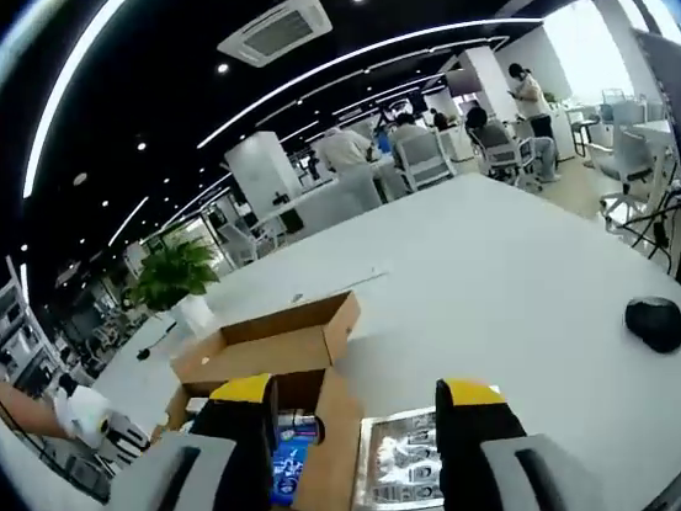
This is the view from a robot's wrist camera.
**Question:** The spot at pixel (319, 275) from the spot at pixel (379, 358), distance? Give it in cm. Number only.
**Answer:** 42.1

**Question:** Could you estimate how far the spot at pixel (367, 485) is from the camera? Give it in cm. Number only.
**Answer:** 18.3

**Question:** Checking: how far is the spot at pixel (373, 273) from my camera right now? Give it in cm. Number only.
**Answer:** 60.3

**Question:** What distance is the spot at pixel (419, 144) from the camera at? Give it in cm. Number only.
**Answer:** 224.4

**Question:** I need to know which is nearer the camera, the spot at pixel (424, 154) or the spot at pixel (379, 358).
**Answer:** spot at pixel (379, 358)

